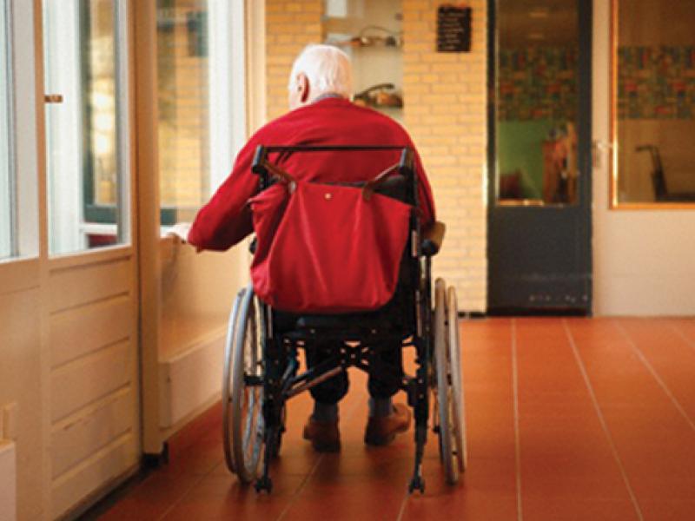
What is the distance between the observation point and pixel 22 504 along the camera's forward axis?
2715 millimetres

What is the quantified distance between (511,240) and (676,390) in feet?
9.53

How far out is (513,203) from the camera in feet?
25.8

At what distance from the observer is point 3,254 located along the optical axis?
107 inches

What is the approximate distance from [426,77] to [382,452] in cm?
423

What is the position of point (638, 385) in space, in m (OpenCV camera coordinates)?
(1.24, 0.53, 5.16)

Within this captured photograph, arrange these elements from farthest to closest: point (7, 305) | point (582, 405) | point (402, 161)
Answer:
point (582, 405)
point (402, 161)
point (7, 305)

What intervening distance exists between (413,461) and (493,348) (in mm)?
2665

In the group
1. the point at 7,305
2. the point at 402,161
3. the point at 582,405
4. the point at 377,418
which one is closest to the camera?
the point at 7,305

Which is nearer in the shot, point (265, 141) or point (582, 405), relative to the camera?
point (265, 141)

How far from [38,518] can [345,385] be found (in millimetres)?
1312

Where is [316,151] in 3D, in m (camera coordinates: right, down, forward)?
(-0.08, -0.30, 3.32)

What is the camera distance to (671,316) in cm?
783

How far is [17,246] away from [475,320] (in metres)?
5.12

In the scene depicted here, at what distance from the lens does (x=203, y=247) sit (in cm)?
346

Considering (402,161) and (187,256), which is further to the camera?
(187,256)

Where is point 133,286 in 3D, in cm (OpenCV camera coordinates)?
(-63, 8, 361)

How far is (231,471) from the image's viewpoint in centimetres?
345

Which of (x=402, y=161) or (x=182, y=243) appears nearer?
(x=402, y=161)

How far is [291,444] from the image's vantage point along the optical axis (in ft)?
13.3

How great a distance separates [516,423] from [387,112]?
3.88 metres

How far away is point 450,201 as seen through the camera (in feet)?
25.4

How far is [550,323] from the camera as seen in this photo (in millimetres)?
7441
